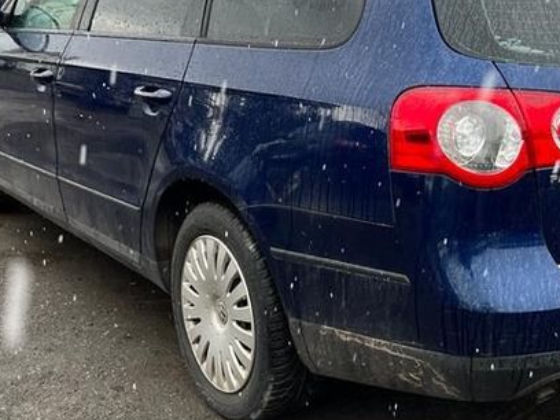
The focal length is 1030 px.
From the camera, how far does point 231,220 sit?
10.2ft

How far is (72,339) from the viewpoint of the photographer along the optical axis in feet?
13.3

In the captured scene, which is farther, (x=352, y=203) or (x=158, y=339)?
(x=158, y=339)

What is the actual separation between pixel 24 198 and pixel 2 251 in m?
0.50

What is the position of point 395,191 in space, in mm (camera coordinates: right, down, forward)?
(285, -45, 2514)

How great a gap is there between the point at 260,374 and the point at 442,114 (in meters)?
1.08

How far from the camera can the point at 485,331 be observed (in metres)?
2.44

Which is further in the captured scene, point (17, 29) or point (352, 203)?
point (17, 29)

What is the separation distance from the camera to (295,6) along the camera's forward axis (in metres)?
3.02

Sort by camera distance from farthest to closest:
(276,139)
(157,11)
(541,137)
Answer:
(157,11)
(276,139)
(541,137)

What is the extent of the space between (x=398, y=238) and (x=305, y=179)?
1.18 ft

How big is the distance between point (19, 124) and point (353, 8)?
2.24 m

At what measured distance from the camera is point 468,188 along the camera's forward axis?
241cm

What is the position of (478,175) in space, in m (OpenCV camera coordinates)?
(0.47, -0.08, 2.40)

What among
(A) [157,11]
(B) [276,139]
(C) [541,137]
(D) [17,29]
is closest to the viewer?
(C) [541,137]

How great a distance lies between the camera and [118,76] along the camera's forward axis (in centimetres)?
367

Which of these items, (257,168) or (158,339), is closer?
(257,168)

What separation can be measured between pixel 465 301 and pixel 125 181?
1.61m

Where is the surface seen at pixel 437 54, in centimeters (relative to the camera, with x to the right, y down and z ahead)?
(39, -39, 252)

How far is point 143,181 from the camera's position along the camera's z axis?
355cm

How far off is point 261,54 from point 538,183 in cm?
100

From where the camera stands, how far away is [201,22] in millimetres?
3372

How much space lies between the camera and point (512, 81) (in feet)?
8.00
